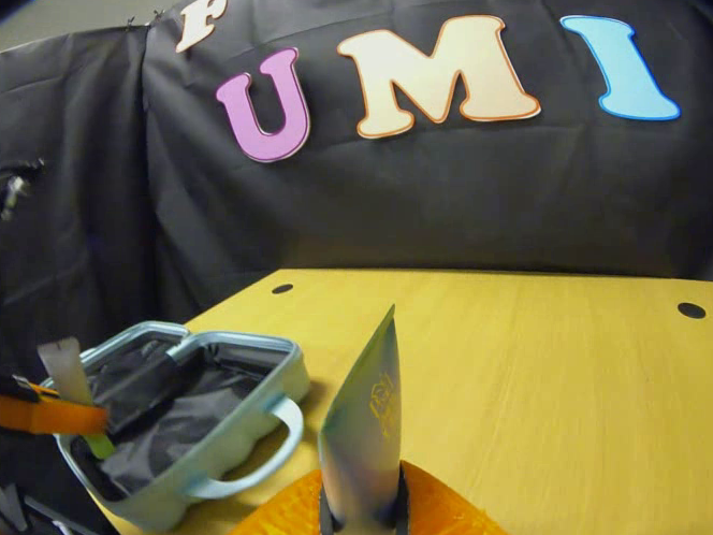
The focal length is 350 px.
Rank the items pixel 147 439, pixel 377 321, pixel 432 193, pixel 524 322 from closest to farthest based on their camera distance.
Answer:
pixel 147 439 < pixel 524 322 < pixel 377 321 < pixel 432 193

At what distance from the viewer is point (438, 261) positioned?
0.745 metres

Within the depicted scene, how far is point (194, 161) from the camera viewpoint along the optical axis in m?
0.917

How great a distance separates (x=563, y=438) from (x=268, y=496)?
311mm

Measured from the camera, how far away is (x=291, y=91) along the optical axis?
705mm

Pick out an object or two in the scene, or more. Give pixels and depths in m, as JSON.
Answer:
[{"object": "wooden table", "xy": [587, 424], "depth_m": 0.267}, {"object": "pale green tube", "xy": [362, 446], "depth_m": 0.083}]

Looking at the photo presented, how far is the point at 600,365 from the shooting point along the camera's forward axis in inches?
13.71

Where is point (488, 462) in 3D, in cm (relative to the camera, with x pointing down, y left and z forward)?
(20.9, -12.9, 26.3)

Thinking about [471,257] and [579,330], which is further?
[471,257]

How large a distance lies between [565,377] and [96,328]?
1318mm

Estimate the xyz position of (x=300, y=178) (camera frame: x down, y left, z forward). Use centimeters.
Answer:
(-24.6, 13.5, 80.0)

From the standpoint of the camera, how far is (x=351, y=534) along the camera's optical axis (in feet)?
0.277

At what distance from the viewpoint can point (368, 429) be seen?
0.087 metres

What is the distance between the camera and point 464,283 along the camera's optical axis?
670mm

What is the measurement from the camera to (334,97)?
2.238ft

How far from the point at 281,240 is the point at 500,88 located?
66.9 centimetres

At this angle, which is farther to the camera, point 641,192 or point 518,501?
point 641,192

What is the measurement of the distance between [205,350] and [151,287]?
66.0 cm
